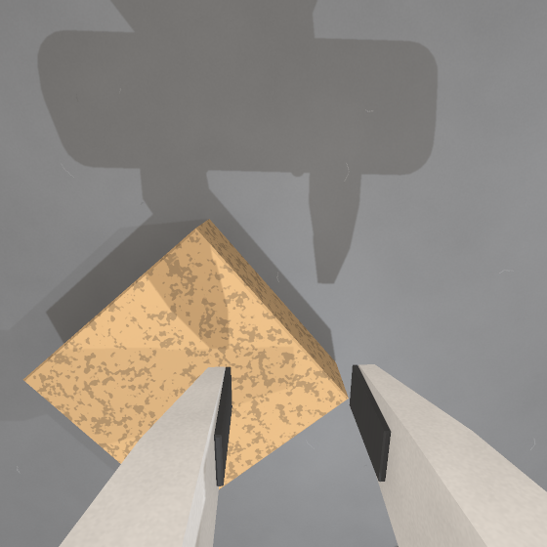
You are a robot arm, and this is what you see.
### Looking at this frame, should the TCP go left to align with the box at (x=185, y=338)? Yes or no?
Yes.

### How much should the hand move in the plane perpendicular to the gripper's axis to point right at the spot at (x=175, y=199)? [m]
Left 0.04 meters, up 0.05 meters.

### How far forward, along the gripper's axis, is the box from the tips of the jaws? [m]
0.02 meters.

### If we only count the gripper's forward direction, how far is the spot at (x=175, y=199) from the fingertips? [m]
0.05 meters.

